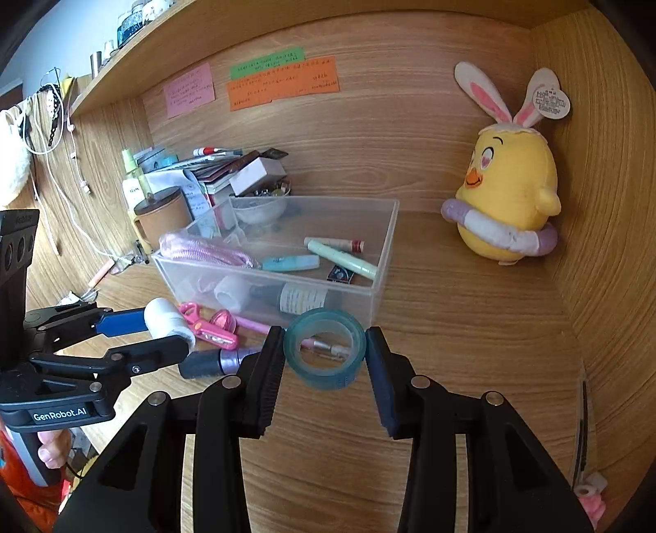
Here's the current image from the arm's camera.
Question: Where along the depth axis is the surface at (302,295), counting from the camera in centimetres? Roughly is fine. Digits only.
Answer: 20

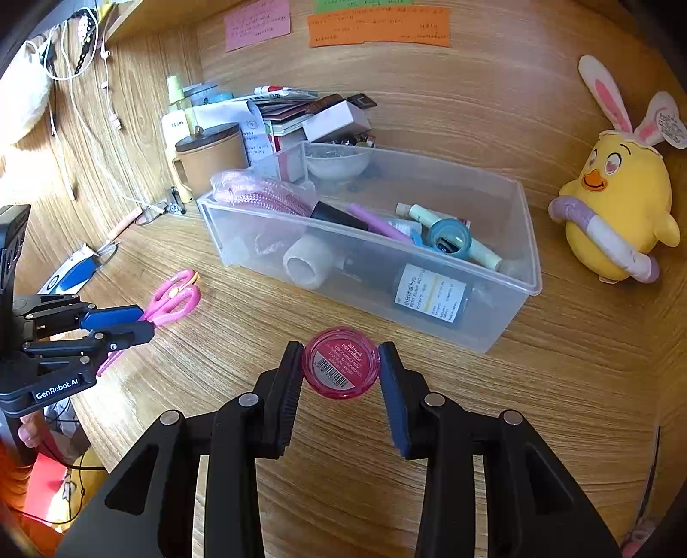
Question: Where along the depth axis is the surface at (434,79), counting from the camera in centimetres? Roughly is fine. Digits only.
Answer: 26

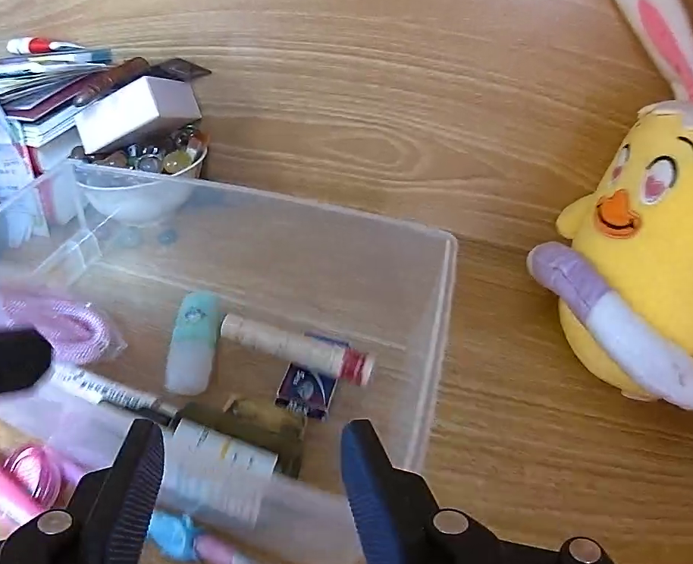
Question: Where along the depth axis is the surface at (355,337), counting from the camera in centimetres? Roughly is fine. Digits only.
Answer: 28

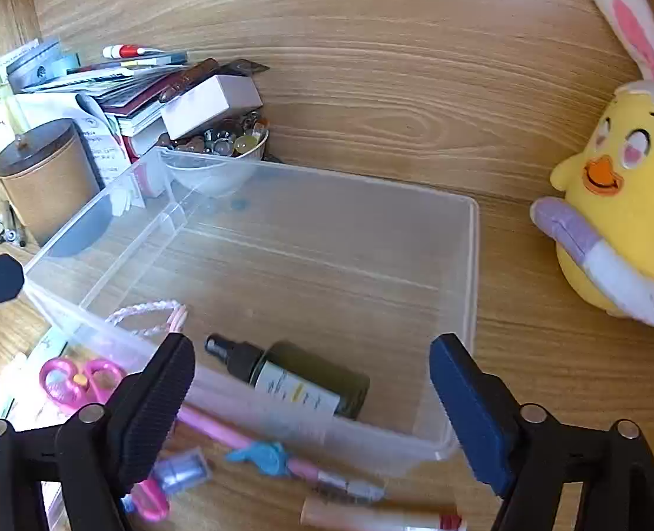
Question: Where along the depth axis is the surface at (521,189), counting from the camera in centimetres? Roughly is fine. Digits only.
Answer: 33

